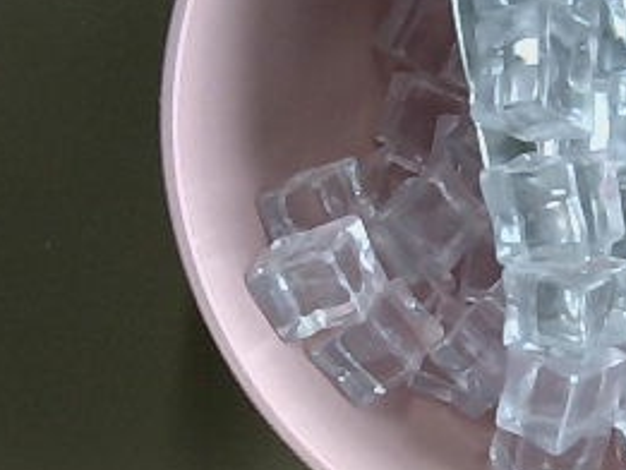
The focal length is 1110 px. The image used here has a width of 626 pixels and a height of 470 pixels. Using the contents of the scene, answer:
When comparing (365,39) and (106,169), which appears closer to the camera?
(365,39)

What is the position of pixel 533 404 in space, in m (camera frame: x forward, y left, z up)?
(0.250, -0.051, -0.039)

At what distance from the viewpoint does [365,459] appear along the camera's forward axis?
252 mm

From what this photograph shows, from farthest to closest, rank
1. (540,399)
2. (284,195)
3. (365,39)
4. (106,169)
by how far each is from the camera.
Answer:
(106,169) → (365,39) → (284,195) → (540,399)

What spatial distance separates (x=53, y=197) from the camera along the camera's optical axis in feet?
1.107

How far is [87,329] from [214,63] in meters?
0.114

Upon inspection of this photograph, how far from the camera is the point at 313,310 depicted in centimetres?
26.1

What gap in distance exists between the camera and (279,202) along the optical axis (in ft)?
0.926

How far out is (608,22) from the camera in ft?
0.778

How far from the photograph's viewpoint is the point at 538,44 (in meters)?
0.237

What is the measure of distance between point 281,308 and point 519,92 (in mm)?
73

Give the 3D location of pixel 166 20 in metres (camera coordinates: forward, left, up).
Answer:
(0.337, 0.041, 0.062)

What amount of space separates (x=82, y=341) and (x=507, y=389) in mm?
139

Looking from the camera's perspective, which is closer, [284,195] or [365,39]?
[284,195]

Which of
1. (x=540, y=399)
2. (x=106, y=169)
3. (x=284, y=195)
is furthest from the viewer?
(x=106, y=169)

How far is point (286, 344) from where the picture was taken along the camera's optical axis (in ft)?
0.838

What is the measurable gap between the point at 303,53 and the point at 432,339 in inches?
3.23

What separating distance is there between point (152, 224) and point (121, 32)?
56 mm

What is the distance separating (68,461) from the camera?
0.335 metres

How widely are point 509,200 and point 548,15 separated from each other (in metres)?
0.040

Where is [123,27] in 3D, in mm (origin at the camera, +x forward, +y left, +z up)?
(338, 54, 59)

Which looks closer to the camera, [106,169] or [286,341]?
[286,341]

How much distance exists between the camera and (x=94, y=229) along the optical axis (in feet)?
1.104
